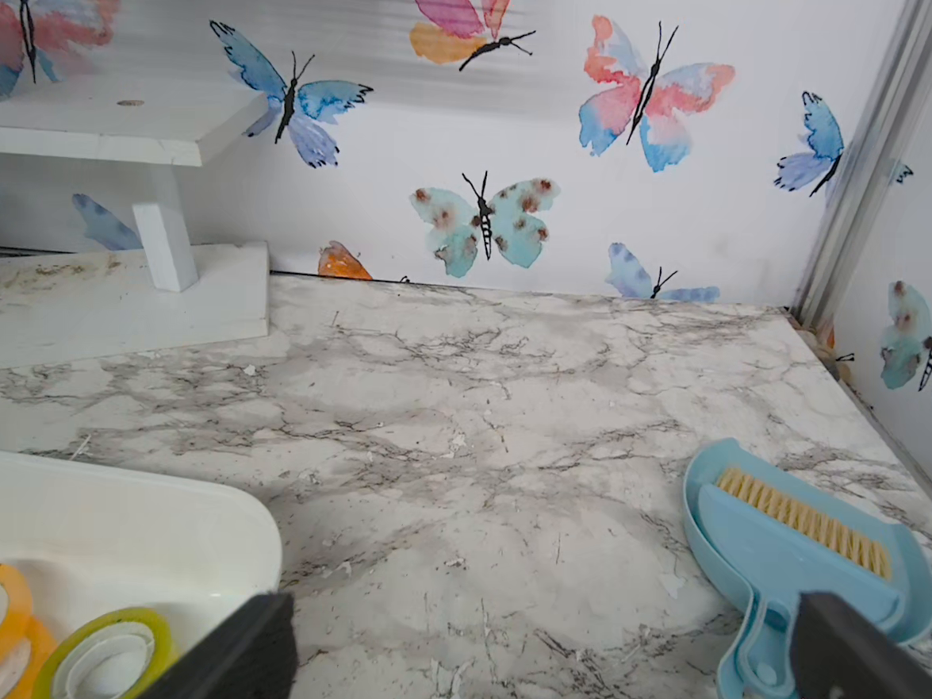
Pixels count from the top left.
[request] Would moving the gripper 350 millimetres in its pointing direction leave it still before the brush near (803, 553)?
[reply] No.
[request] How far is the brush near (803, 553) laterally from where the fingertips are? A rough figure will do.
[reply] Right: 158 millimetres.
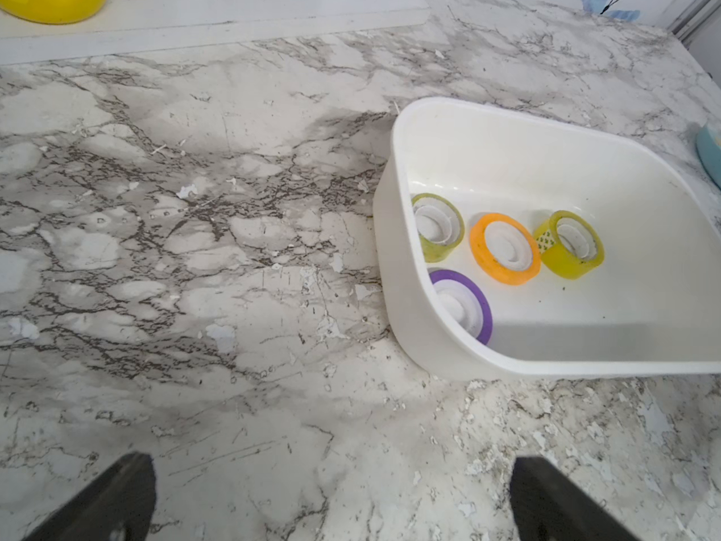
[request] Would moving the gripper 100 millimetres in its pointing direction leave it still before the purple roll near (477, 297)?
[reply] Yes.
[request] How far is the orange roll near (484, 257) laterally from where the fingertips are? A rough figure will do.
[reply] Right: 105 millimetres.
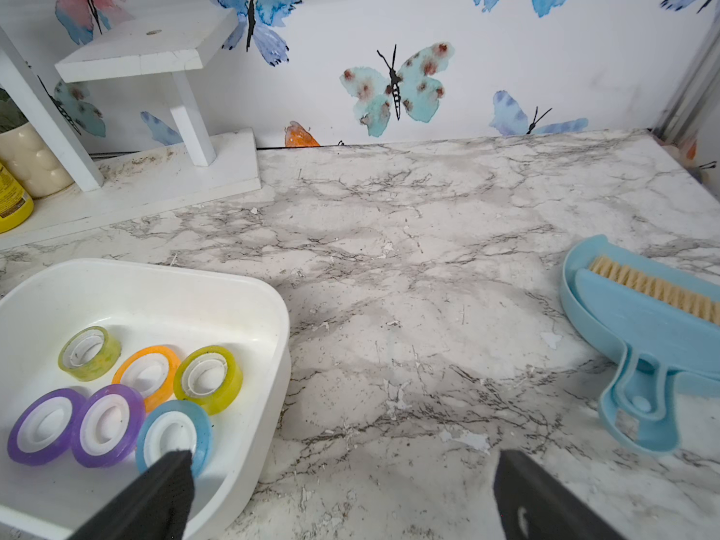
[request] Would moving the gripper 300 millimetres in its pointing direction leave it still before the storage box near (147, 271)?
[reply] No.
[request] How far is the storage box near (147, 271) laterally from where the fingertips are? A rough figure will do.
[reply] Left: 157 millimetres.
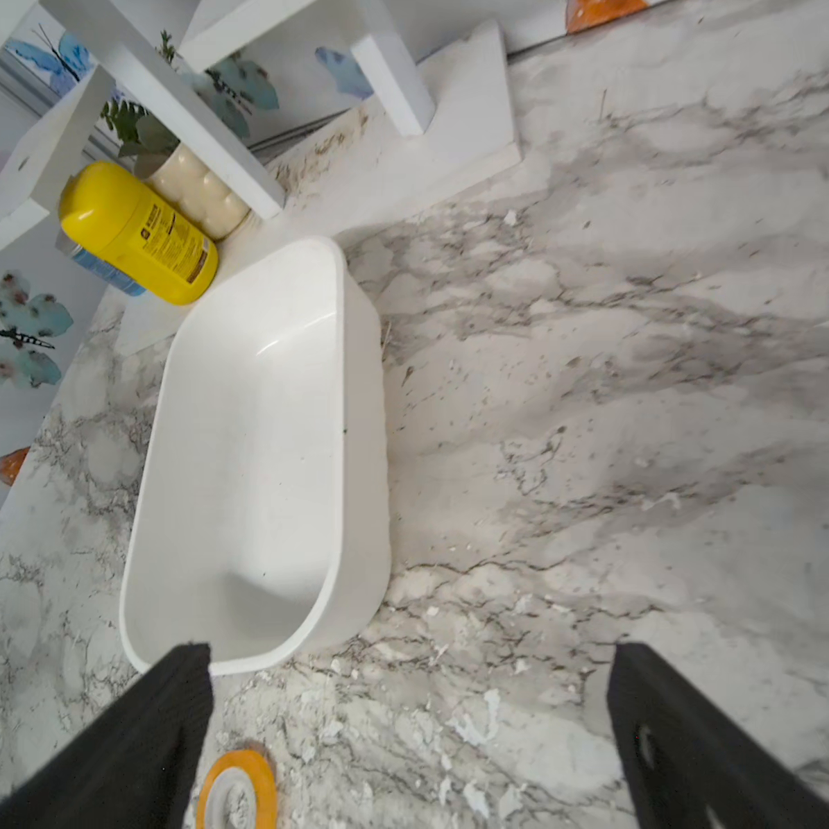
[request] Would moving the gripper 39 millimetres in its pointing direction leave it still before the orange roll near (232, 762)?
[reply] Yes.
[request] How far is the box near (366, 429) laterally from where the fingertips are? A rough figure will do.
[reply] Left: 18 millimetres.
